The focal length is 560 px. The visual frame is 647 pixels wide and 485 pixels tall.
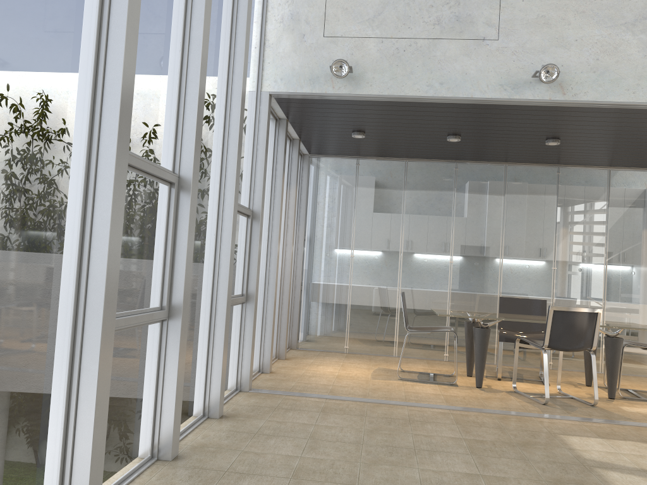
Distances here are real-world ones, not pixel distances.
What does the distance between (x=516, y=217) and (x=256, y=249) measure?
4.05 meters

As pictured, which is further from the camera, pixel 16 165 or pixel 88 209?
pixel 88 209

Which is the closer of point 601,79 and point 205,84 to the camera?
point 205,84

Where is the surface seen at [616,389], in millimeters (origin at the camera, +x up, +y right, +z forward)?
(-1482, 2954, 5652)

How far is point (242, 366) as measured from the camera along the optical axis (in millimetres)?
4970

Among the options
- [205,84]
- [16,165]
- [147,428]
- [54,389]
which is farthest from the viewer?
[205,84]

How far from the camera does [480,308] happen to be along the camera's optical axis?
7468 mm

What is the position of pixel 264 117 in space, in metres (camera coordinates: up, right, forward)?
(1.13, -0.53, 5.07)

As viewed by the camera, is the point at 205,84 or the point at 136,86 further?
the point at 205,84

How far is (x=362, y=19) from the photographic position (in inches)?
198

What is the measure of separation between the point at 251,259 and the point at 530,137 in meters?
3.36

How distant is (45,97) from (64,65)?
18 cm

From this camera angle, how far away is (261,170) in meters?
5.05

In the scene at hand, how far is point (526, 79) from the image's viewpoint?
15.9 ft

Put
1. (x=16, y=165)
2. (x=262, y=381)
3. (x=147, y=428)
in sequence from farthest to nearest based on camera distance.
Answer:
(x=262, y=381) → (x=147, y=428) → (x=16, y=165)

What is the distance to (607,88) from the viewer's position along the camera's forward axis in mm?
4767

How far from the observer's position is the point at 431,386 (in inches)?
226

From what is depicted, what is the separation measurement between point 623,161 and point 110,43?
6.58 meters

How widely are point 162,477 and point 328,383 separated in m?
2.81

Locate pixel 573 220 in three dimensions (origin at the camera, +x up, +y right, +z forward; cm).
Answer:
(30, 329, 739)

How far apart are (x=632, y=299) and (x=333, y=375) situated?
416 centimetres

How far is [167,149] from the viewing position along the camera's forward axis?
123 inches

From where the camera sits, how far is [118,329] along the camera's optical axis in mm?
2650
